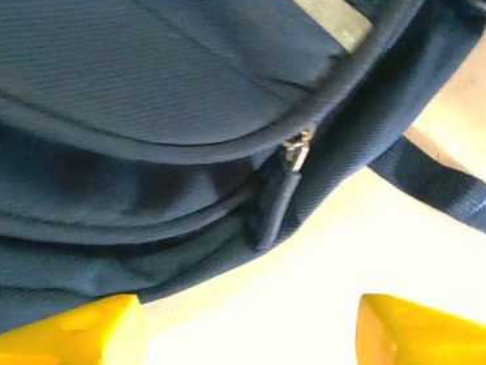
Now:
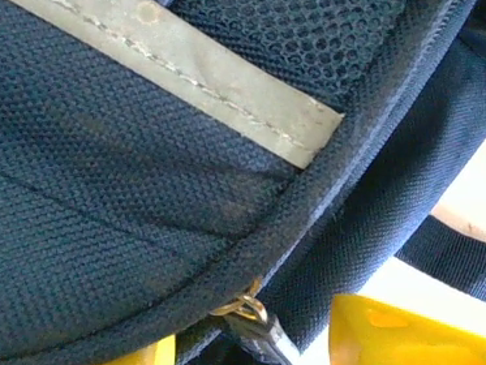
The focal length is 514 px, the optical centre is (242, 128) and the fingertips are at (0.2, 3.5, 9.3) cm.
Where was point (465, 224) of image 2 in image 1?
[437, 151]
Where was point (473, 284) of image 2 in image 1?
[450, 207]
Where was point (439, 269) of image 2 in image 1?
[423, 193]
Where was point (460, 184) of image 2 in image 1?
[433, 113]
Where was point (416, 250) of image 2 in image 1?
[397, 172]
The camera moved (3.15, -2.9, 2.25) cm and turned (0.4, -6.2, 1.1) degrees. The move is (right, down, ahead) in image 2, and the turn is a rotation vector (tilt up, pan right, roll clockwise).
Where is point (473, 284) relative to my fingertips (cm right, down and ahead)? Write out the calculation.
In image 1: (450, 207)
Lens distortion: small
With the camera's turn undone = (450, 207) rotated by (-0.4, 6.2, -1.1) degrees = (520, 210)
Shift in y = 210 - 284 = -74 px
Pixels from centre = 210 - 128 = 82 px
Depth = (focal length * move down - pixels from centre * move ahead) / shift = (514 * (-2.9) - 82 * 2.25) / (-74) = (-1490.6 - 184.5) / (-74) = -1675.1 / (-74) = 22.6 cm
Right of the camera = (x - centre x) * depth / focal length = (473 - 242) * 22.6 / 514 = 10.2 cm
Down from the camera = (y - centre y) * depth / focal length = (284 - 128) * 22.6 / 514 = 6.9 cm
From the fingertips = (right, down, depth) - fingertips = (10.2, 6.9, 22.6) - (0.2, 3.5, 9.3) = (10.0, 3.4, 13.3) cm
If I closed now, would that point be between the fingertips? no
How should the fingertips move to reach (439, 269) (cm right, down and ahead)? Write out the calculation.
In image 1: (423, 193)
Lens distortion: small
With the camera's turn undone = (423, 193) rotated by (-0.4, 6.2, -1.1) degrees = (490, 196)
Shift in y = 196 - 269 = -73 px
Pixels from centre = 196 - 128 = 68 px
Depth = (focal length * move down - pixels from centre * move ahead) / shift = (514 * (-2.9) - 68 * 2.25) / (-73) = (-1490.6 - 153) / (-73) = -1643.6 / (-73) = 22.5 cm
Right of the camera = (x - centre x) * depth / focal length = (439 - 242) * 22.5 / 514 = 8.6 cm
Down from the camera = (y - centre y) * depth / focal length = (269 - 128) * 22.5 / 514 = 6.2 cm
From the fingertips = (right, down, depth) - fingertips = (8.6, 6.2, 22.5) - (0.2, 3.5, 9.3) = (8.4, 2.7, 13.2) cm
If I closed now, would that point be between the fingertips? no
